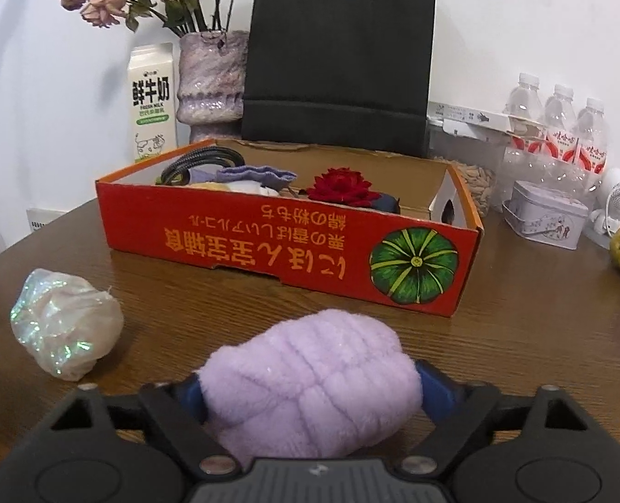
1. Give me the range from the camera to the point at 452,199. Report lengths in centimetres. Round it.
31 cm.
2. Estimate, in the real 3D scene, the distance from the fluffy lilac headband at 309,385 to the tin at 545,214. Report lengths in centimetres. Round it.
41 cm.
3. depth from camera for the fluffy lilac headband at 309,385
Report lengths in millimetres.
100 mm.
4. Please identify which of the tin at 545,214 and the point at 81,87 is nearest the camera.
The tin at 545,214.
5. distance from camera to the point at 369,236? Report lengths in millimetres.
218 mm.
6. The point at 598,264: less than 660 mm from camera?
Yes.
